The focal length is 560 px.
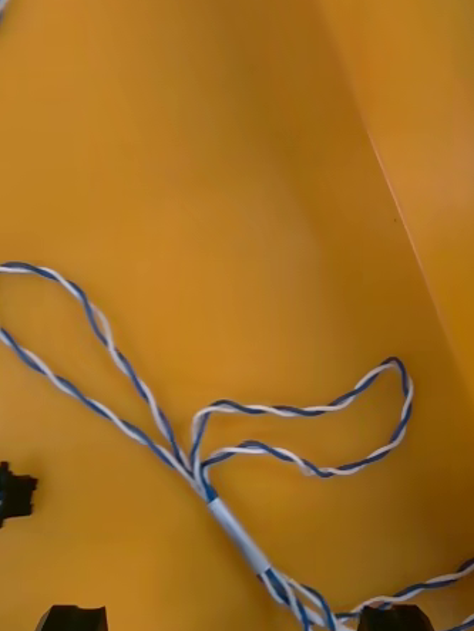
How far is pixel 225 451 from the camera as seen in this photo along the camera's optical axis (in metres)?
0.132

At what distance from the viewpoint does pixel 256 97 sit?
14.1 centimetres

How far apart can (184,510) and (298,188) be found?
8.3cm

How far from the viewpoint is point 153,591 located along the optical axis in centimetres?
12.8

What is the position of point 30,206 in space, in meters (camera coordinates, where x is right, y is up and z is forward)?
(-0.048, 0.025, 0.132)

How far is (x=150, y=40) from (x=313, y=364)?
8.8 centimetres

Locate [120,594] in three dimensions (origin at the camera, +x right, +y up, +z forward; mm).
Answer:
(-27, -66, 127)

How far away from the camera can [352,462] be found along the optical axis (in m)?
0.136

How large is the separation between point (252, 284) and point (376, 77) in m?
0.057

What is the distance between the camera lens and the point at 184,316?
0.134 metres

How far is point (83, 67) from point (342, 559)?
134 mm

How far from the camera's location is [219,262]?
136 millimetres

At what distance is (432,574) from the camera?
13.6 centimetres

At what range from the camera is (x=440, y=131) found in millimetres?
124

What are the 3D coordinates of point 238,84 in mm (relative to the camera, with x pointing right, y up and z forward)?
(0, 56, 140)

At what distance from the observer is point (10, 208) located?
13.2 centimetres

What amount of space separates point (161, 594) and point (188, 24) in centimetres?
13.7
